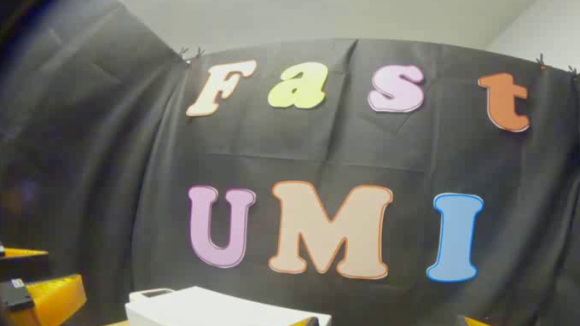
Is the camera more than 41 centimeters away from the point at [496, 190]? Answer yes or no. yes
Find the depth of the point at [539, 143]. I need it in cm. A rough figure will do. around 62 centimeters
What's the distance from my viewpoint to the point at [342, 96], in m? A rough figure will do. around 0.93 meters
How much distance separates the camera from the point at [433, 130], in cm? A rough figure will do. around 78 centimeters
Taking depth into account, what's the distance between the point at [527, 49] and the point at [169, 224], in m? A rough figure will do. around 2.11 meters
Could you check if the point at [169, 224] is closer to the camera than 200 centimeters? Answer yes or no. yes
